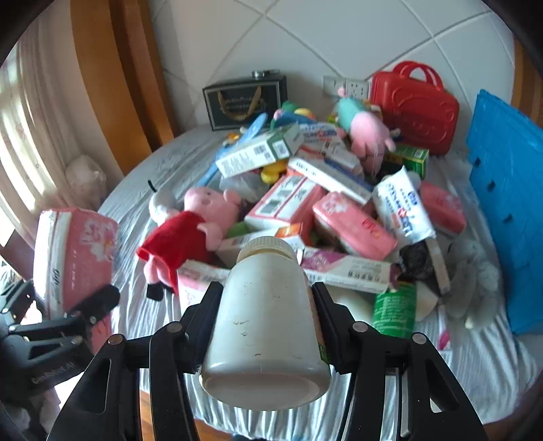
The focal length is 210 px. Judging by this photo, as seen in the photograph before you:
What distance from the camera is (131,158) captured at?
2.713 ft

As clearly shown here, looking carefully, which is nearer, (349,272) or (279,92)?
(349,272)

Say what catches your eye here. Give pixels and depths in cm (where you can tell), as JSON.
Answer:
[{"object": "red dress", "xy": [190, 231], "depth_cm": 26.9}, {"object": "blue plastic crate", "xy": [505, 203]}, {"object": "black gift box", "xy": [243, 101], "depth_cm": 59.4}, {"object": "red plastic toy suitcase", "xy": [415, 108], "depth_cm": 40.2}, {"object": "ribbed screw cap", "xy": [267, 246]}]

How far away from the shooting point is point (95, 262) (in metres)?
0.107

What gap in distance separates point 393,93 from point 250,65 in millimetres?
496

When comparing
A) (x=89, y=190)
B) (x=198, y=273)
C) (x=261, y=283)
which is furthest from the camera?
(x=89, y=190)

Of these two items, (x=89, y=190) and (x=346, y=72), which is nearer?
(x=346, y=72)

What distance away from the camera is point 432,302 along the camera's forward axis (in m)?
0.202

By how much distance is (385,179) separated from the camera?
0.982ft

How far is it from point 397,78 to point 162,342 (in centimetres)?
68.3

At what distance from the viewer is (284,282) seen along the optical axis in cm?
9.5

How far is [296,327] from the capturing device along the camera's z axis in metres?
0.072

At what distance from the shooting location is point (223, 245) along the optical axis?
0.962ft

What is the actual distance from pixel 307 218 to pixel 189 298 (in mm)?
182

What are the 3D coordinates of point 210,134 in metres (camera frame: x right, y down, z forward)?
(-0.207, -0.355, 0.685)

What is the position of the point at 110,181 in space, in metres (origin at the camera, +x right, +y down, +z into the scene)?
(-1.068, -0.342, 1.102)

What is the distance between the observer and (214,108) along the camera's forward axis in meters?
0.628

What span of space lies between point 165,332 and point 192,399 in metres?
0.223
